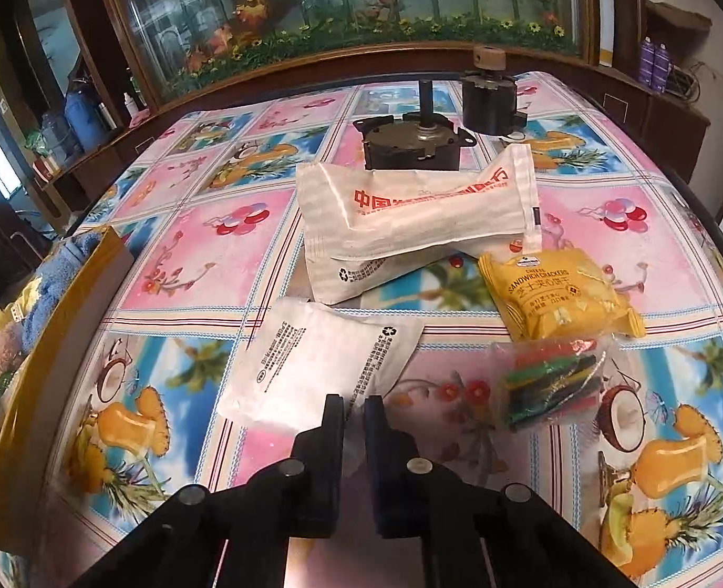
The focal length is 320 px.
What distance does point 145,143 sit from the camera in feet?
3.739

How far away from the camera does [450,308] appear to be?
163 millimetres

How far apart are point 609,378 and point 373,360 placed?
0.121 m

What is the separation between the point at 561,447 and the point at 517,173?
133mm

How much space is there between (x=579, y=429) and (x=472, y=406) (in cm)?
5.4

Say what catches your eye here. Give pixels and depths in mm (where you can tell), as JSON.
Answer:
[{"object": "flat white packet", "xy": [315, 363], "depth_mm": 150}, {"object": "yellow box wall", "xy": [52, 347]}, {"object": "yellow cracker packet", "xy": [557, 294], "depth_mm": 123}]

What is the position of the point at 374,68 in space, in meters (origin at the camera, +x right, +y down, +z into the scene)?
(0.056, -0.823, 0.971)

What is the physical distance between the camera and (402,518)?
0.204ft

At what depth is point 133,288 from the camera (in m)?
0.222

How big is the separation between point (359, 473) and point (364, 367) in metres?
0.048

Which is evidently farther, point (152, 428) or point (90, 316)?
point (90, 316)

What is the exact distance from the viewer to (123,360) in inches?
6.92

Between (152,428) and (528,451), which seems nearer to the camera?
(528,451)

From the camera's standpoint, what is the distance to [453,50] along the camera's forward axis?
0.873 m

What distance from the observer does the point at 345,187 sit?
14.6cm

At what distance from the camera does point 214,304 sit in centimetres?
19.1

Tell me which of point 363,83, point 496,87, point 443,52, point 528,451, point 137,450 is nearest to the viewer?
point 528,451

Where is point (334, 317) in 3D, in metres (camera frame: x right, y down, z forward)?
(-0.013, 0.012, 0.163)
